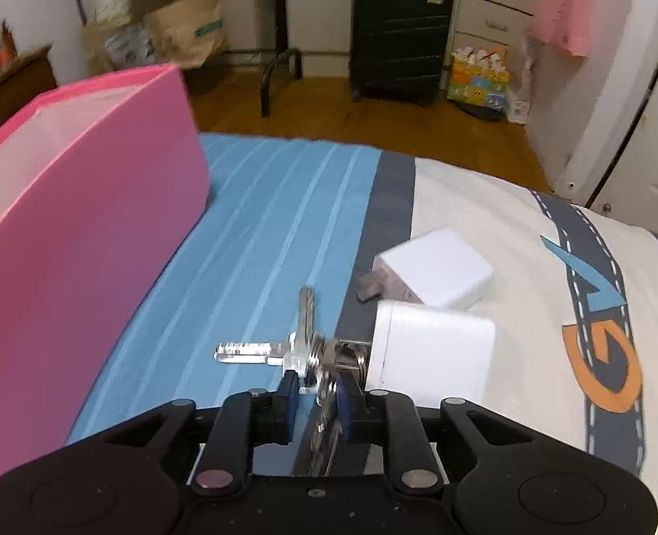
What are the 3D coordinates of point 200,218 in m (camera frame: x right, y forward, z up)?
(-0.094, 0.246, 0.037)

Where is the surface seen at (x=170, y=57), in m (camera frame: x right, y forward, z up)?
(-0.595, 1.091, 0.840)

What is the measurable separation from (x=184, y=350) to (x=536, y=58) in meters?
1.60

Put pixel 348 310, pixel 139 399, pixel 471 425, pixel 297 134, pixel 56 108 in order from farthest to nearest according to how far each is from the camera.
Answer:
pixel 297 134
pixel 56 108
pixel 348 310
pixel 139 399
pixel 471 425

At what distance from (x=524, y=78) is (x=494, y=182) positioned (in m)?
1.29

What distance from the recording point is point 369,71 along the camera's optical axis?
118.6 centimetres

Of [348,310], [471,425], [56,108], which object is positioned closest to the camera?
[471,425]

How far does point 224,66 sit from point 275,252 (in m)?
1.63

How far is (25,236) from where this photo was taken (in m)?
0.11

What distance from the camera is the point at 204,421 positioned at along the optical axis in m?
0.08

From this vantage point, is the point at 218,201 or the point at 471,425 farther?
the point at 218,201

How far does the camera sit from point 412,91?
1233mm

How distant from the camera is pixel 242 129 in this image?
112.6 centimetres

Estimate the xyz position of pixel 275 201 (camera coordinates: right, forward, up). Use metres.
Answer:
(-0.041, 0.269, 0.052)

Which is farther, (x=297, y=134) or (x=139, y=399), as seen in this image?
(x=297, y=134)

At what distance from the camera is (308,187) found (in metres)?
0.28

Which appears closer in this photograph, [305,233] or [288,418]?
[288,418]

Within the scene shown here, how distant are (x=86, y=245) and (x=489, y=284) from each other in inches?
8.85

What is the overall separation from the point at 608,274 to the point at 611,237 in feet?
0.21

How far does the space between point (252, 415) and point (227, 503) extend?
3.7 centimetres

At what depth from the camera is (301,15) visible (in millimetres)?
1170

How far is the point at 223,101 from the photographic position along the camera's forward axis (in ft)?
4.14

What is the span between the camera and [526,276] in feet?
0.76
